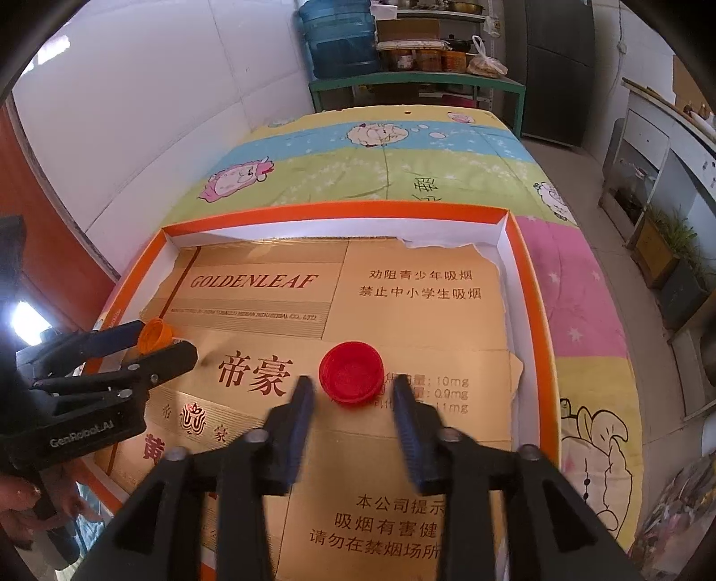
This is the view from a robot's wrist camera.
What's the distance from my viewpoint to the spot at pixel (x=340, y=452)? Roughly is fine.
It's about 0.12m away.
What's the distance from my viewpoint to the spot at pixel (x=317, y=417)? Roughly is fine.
It's about 0.13m away.
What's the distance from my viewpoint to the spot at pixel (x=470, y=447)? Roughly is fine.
It's about 0.07m away.
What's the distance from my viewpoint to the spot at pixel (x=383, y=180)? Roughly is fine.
It's about 0.25m away.
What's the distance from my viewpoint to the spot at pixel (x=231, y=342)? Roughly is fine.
It's about 0.16m away.
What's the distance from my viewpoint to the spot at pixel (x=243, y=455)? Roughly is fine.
It's about 0.06m away.
